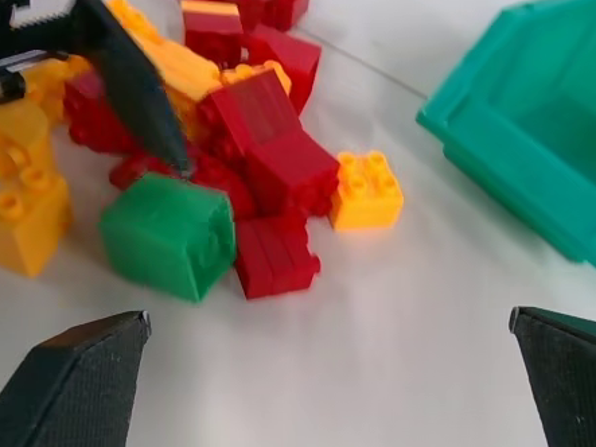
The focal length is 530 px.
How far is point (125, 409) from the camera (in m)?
0.090
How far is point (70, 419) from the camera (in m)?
0.068
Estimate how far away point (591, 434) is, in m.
0.076
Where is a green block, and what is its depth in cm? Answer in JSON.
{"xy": [168, 232], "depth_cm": 18.5}
